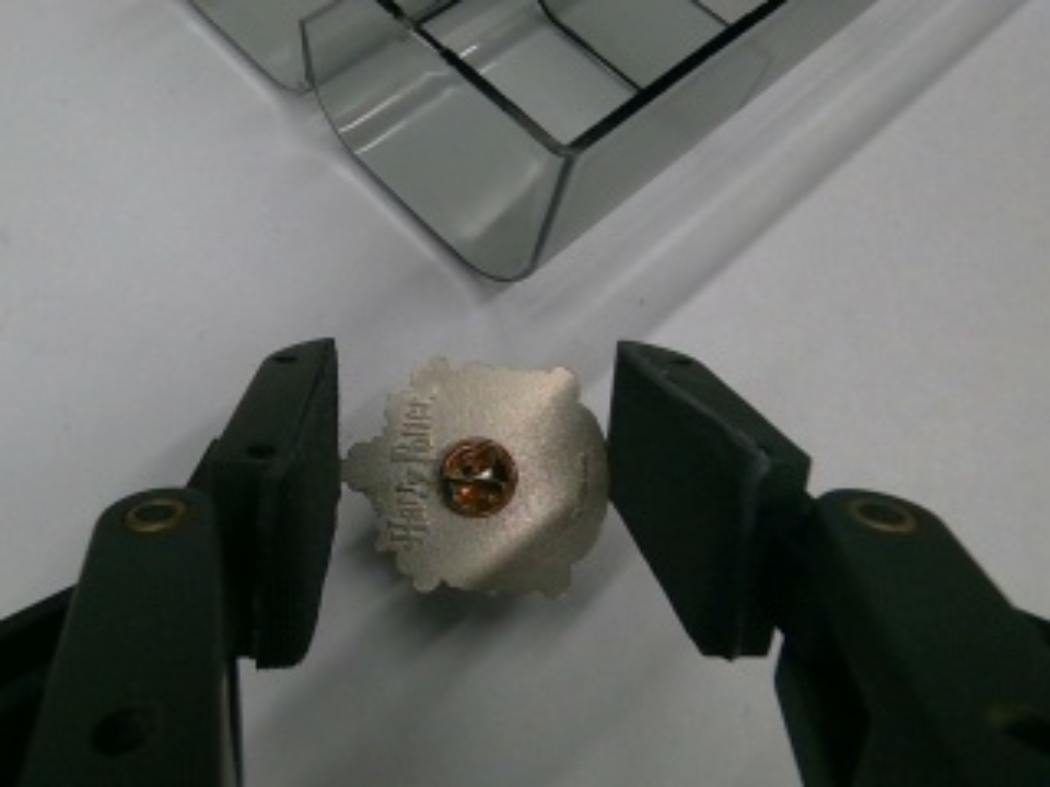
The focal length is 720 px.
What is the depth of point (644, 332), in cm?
13.6
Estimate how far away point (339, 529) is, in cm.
11.9
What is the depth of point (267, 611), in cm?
7.5
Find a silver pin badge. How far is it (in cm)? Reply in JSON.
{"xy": [503, 529], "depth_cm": 9.4}
